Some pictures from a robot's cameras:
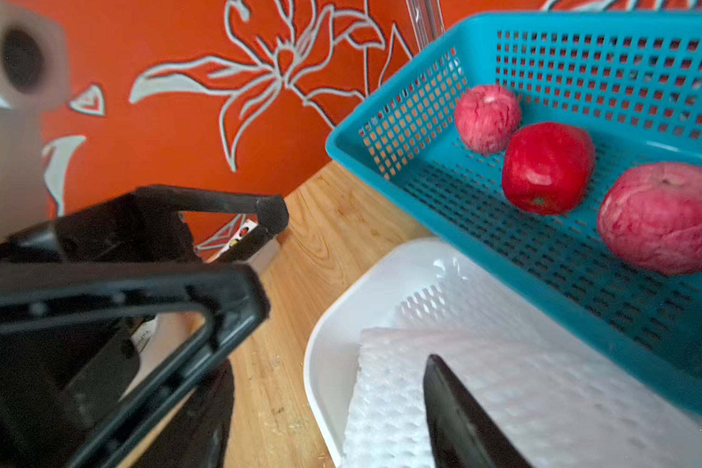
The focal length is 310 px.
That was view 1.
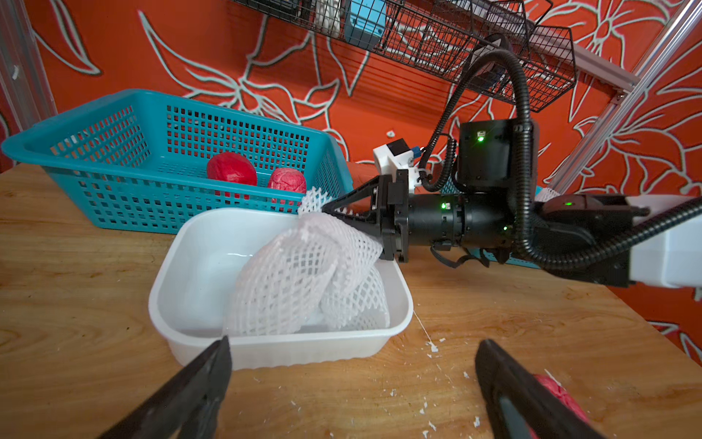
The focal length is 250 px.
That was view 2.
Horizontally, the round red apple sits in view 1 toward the right.
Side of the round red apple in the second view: left.
